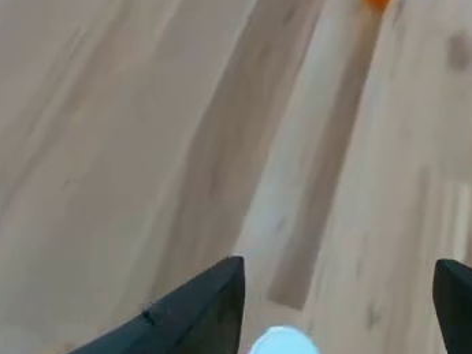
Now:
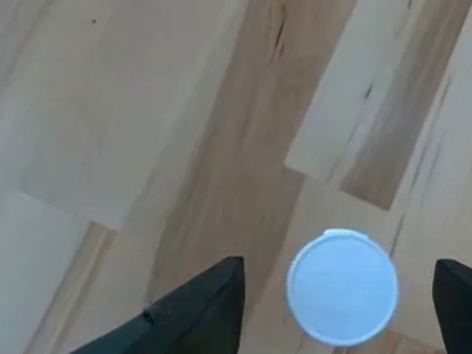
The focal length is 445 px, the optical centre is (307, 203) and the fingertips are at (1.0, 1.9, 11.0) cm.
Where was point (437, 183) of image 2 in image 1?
[334, 288]
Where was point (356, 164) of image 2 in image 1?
[276, 280]
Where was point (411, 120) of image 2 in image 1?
[311, 245]
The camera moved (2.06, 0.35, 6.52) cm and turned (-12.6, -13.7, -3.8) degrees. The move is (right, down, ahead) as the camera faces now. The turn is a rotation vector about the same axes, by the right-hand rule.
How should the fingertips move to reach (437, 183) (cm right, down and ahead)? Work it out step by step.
In image 1: (334, 288)
Lens distortion: small
With the camera's turn undone = (334, 288) rotated by (12.6, 13.7, 3.8) degrees = (441, 195)
Shift in y = 195 - 183 = 12 px
Pixels from centre = 195 - 203 = -8 px
Depth = (focal length * move down - pixels from centre * move ahead) / shift = (445 * 0.35 - (-8) * 6.52) / 12 = (155.75 - (-52.16)) / 12 = 207.91 / 12 = 17.3 cm
Right of the camera = (x - centre x) * depth / focal length = (437 - 307) * 17.3 / 445 = 5.1 cm
Down from the camera = (y - centre y) * depth / focal length = (183 - 203) * 17.3 / 445 = -0.8 cm
Offset = (right, down, depth) - fingertips = (5.1, -0.8, 17.3) - (1.0, 1.9, 11.0) = (4.1, -2.7, 6.3) cm
Between the fingers? no
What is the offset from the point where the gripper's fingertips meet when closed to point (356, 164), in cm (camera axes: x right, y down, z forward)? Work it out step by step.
In image 1: (276, 280)
Lens distortion: small
With the camera's turn undone = (276, 280) rotated by (12.6, 13.7, 3.8) degrees = (381, 183)
Shift in x = 381 - 356 = 25 px
Pixels from centre = 381 - 307 = 74 px
Depth = (focal length * move right - pixels from centre * move ahead) / shift = (445 * 2.06 - 74 * 6.52) / 25 = (916.7 - 482.48) / 25 = 434.22 / 25 = 17.4 cm
Right of the camera = (x - centre x) * depth / focal length = (356 - 307) * 17.4 / 445 = 1.9 cm
Down from the camera = (y - centre y) * depth / focal length = (164 - 203) * 17.4 / 445 = -1.5 cm
Offset = (right, down, depth) - fingertips = (1.9, -1.5, 17.4) - (1.0, 1.9, 11.0) = (0.9, -3.4, 6.4) cm
Between the fingers? no
